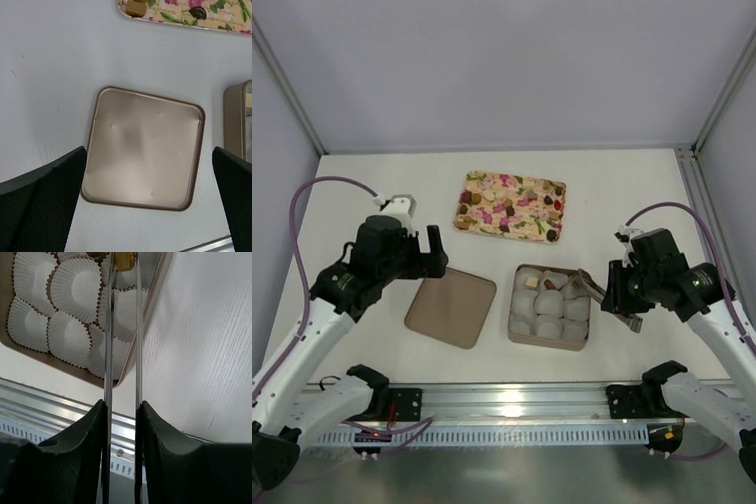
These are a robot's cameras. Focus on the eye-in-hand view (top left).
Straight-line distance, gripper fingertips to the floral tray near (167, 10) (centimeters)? From the fingertips, the distance to the floral tray near (167, 10) comes to 30.0 centimeters.
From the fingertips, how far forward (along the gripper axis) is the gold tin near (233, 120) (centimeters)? Measured along the approach axis, the fingertips are short of the gold tin near (233, 120) by 14.9 centimeters.
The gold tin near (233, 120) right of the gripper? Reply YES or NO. YES
